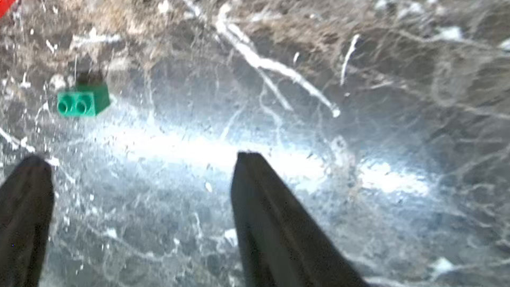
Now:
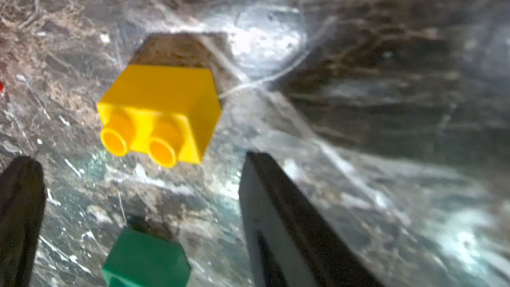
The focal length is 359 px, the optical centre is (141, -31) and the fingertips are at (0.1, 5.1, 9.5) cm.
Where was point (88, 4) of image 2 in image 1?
out of view
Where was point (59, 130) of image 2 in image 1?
[49, 17]
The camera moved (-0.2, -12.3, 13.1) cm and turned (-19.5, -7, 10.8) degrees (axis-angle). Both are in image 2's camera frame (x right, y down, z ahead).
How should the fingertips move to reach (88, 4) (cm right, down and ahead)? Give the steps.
In image 1: out of view, so can't triangulate
Estimated depth ≈ 12.4 cm
Right of the camera = (x - centre x) × depth / focal length = (88 - 141) × 12.4 / 359 = -1.8 cm
Down from the camera = (y - centre y) × depth / focal length = (4 - (-31)) × 12.4 / 359 = 1.2 cm
Offset = (right, down, depth) - fingertips = (-1.8, 1.2, 12.4) - (0.1, 5.1, 9.5) = (-1.9, -3.9, 2.9) cm
Between the fingers? no
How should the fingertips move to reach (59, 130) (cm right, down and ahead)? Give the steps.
In image 1: (49, 17)
Lens distortion: small
With the camera's turn undone = (49, 17) rotated by (19.5, 7, -10.8) degrees = (93, -93)
Disparity in y = -93 - 130 = -223 px
Pixels from centre = -93 - (-31) = -62 px
Depth = (focal length × move down - pixels from centre × move ahead) / disparity = (359 × (-12.3) - (-62) × 13.1) / (-223) = (-4415.7 - (-812.2)) / (-223) = -3603.5 / (-223) = 16.2 cm
Right of the camera ≈ -3.7 cm
Down from the camera ≈ 6.8 cm
Offset = (right, down, depth) - fingertips = (-3.7, 6.8, 16.2) - (0.1, 5.1, 9.5) = (-3.8, 1.7, 6.7) cm
Between the fingers? no
